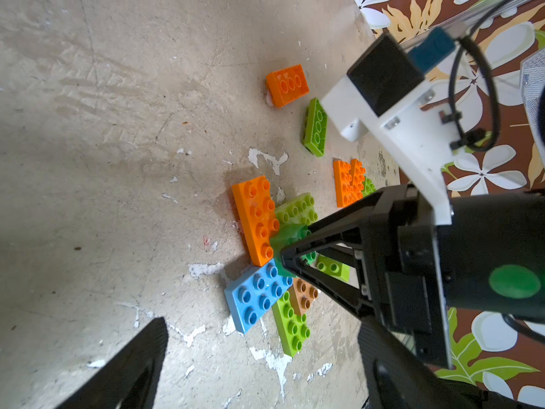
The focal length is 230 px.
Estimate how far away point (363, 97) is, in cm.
12.2
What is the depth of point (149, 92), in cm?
14.7
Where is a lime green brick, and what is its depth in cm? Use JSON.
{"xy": [291, 322], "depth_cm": 21.2}
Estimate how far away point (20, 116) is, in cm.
10.4
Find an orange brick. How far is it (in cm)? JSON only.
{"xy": [254, 203], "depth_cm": 18.7}
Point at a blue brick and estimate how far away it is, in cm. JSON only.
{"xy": [254, 291], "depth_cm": 17.6}
